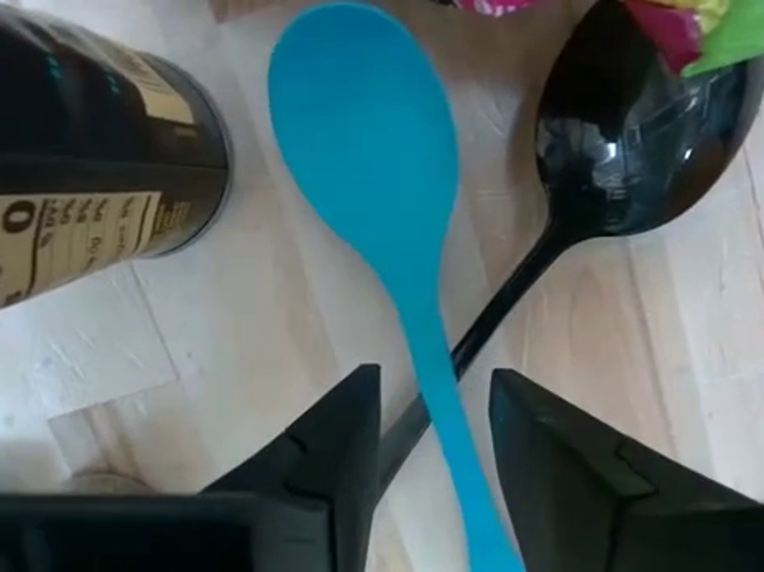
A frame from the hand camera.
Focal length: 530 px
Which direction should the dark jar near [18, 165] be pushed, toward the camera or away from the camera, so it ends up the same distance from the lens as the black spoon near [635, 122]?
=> away from the camera
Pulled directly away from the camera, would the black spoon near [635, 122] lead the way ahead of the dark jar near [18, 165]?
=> yes
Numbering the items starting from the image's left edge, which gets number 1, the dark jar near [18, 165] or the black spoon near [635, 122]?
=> the dark jar
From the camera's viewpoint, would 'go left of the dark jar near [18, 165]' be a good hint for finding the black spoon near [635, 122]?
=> no
